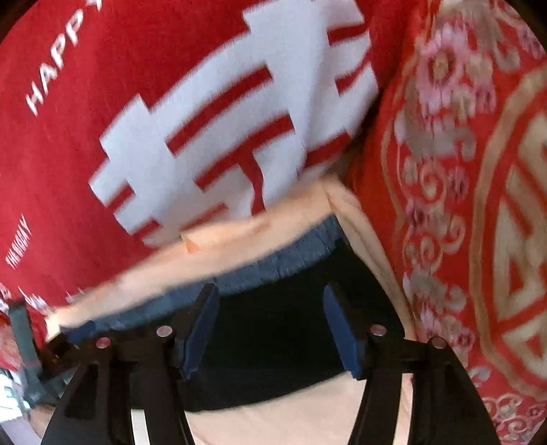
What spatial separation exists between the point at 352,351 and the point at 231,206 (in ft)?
0.548

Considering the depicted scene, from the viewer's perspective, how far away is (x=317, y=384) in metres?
0.155

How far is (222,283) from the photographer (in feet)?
0.728

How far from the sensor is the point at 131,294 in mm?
273

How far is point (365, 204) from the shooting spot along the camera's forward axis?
0.631 ft

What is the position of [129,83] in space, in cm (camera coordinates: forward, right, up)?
(9.2, -8.6, 8.5)

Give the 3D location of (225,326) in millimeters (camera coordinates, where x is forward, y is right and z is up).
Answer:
(204, -49, -106)

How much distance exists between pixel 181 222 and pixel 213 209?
38 mm

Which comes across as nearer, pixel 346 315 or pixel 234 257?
pixel 346 315

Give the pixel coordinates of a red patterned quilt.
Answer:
(491,202)

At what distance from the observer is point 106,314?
0.305 meters

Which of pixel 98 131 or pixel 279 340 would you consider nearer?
pixel 98 131

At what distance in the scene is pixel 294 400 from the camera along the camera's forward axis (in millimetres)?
156

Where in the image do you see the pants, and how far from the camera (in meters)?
(276,339), 0.183 meters

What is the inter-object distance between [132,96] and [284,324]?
0.215 meters

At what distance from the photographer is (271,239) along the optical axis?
22.1cm

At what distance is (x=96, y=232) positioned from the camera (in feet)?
0.598

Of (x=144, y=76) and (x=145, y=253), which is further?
(x=145, y=253)

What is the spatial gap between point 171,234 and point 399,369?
0.232 m
